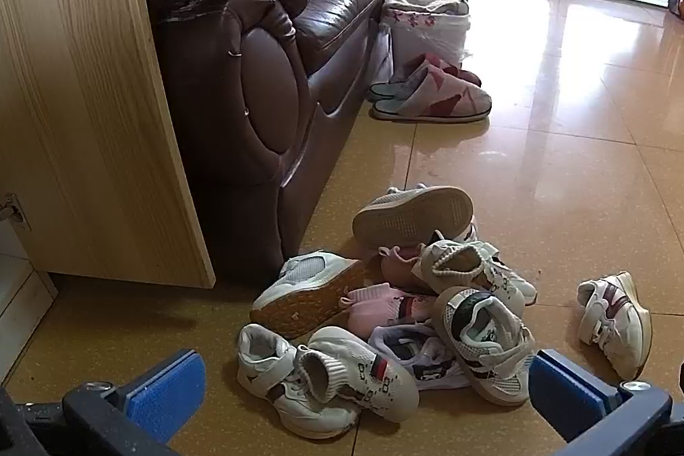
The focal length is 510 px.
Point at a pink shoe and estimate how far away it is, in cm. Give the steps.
Location: (374, 307)
Edge pixels: (348, 318), (421, 295)
Size in the image = sqrt((421 - 348)**2 + (318 - 295)**2) = 77 px
Physical size ~ 9.1 cm
Distance from the camera = focal length * physical size / size in the image = 510 * 9.1 / 77 = 60.3 cm
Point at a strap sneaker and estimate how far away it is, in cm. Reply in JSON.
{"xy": [614, 323], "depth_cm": 56.3}
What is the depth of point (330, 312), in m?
0.64
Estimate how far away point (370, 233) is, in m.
0.68
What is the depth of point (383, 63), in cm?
120.4
